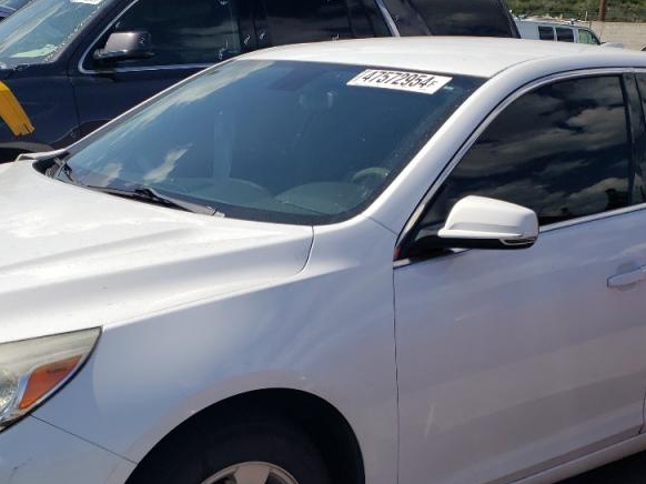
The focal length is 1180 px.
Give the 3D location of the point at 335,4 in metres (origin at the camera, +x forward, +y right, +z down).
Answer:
(7.54, 0.08, -1.47)

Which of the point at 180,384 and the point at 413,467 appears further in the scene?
the point at 413,467

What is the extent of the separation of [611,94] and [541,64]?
0.37 meters

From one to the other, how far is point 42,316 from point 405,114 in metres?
1.46

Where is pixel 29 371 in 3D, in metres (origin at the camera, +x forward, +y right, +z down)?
(2.70, -0.68, 0.30)

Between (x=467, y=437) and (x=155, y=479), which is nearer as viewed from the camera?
(x=155, y=479)

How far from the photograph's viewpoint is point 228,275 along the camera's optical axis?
10.3 feet

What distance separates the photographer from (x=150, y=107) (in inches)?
182

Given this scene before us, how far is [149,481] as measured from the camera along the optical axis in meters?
2.80

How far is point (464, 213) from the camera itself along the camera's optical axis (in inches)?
133

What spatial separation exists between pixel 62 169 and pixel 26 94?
2.26m

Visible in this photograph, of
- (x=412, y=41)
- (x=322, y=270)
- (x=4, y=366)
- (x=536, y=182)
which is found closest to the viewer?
(x=4, y=366)

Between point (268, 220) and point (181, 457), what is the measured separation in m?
0.88

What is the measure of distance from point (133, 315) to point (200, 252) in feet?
1.23

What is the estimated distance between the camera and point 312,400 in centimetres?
315

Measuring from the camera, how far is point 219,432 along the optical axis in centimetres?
292

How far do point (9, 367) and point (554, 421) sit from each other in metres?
1.89

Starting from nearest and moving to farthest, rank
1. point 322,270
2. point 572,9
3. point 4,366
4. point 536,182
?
point 4,366, point 322,270, point 536,182, point 572,9

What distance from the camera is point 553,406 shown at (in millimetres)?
3804

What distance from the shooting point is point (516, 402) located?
12.0 ft

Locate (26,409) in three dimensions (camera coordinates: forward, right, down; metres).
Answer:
(2.65, -0.68, 0.38)

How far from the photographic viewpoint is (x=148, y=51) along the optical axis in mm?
6549
